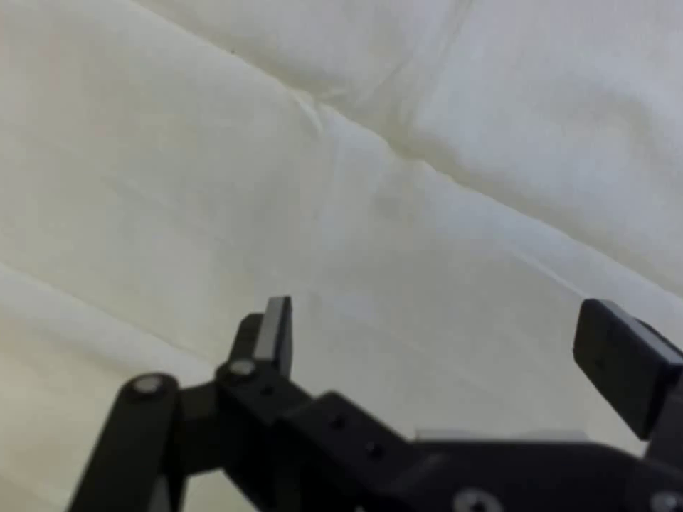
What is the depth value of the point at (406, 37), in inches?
8.2in

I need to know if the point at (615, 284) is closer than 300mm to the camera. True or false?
True

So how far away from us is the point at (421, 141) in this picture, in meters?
0.219m

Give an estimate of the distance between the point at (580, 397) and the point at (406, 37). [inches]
7.3in

